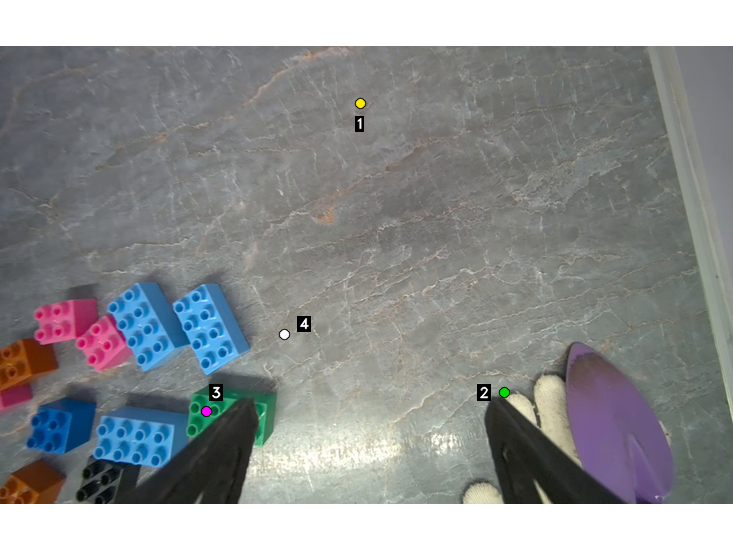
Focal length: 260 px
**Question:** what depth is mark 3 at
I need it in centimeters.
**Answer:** 20.8 cm

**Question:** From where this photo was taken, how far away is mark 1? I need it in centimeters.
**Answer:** 24.0 cm

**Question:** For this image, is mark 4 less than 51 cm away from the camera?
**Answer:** yes

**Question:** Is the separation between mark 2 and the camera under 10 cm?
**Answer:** no

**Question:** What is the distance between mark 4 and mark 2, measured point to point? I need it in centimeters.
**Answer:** 19.4 cm

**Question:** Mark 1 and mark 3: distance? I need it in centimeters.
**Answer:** 28.2 cm

